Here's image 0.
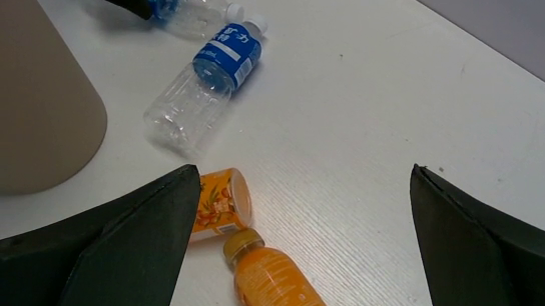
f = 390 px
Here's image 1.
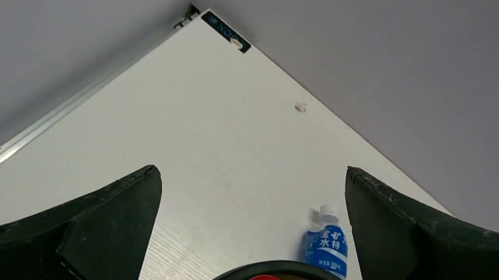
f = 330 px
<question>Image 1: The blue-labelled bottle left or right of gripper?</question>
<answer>Right.</answer>
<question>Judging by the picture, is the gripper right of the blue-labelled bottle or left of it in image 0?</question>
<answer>Right.</answer>
